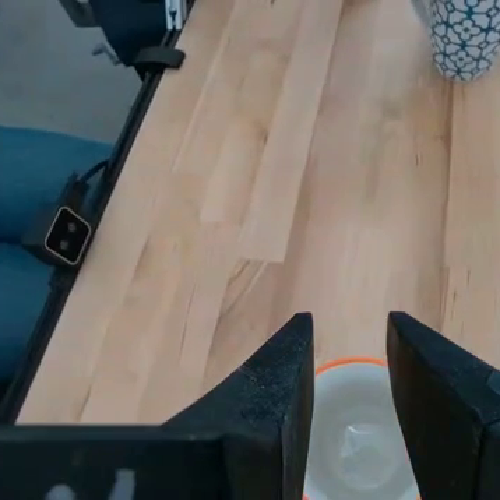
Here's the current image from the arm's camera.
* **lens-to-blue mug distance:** 405 mm.
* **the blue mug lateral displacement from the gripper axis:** 132 mm to the right.
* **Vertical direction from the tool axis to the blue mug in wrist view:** Up.
